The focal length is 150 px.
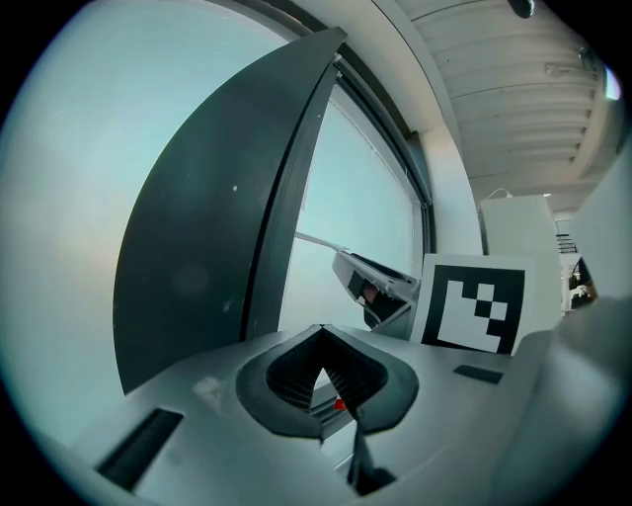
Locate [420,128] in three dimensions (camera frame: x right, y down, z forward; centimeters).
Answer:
(80.2, -98.9, 85.1)

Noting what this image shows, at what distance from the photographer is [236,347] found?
0.07 metres

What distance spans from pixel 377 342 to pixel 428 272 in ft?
0.16

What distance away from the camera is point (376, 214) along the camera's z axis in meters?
0.46

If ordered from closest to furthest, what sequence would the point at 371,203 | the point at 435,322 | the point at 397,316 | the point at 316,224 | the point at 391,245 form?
the point at 435,322 → the point at 397,316 → the point at 316,224 → the point at 371,203 → the point at 391,245

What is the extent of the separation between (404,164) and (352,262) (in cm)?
58.2

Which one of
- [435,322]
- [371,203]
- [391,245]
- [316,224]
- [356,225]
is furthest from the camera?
[391,245]

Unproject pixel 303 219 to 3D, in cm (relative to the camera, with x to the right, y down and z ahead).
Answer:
(-2.8, -5.9, 26.3)

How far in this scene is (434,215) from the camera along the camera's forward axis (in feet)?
2.41

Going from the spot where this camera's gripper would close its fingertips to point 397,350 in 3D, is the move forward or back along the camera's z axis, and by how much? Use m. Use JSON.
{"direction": "back", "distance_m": 0.045}

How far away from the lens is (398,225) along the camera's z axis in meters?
0.59

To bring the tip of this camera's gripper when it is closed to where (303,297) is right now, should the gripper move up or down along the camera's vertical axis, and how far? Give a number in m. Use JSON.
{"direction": "down", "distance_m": 0.026}

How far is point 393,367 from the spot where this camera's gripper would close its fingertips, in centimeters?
6.2

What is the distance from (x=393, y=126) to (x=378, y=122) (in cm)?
6.7

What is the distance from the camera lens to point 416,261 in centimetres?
71.4

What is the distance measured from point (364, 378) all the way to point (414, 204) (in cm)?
96.5

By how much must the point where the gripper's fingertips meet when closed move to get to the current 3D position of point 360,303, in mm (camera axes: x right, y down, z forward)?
(31, -5, 25)

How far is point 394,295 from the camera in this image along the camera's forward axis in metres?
0.10

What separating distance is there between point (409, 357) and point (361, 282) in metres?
0.08

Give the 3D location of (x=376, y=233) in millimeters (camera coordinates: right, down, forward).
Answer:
(180, -60, 451)

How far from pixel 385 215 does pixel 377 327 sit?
0.49 m

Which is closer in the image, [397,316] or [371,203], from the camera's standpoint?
[397,316]

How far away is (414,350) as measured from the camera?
6.3cm

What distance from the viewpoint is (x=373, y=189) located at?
0.46 m

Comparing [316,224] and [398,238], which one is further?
[398,238]

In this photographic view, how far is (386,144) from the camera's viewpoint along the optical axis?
43.4 cm
